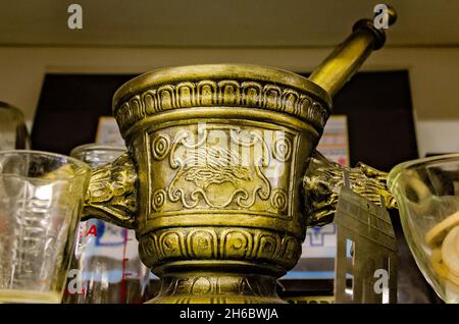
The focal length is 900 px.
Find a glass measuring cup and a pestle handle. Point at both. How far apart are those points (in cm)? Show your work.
Glass measuring cup: pixel (104, 252), depth: about 59.1 cm
Pestle handle: pixel (351, 54), depth: about 57.7 cm
Difference across the image: about 20.5 cm
Depth difference = 59.1 - 57.7 = 1.4 cm
Total distance = sqrt(difference across the image^2 + depth difference^2) = sqrt(20.5^2 + 1.4^2) = 20.5 cm
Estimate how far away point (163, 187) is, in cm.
45.0
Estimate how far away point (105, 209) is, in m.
0.47
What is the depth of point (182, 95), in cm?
45.3
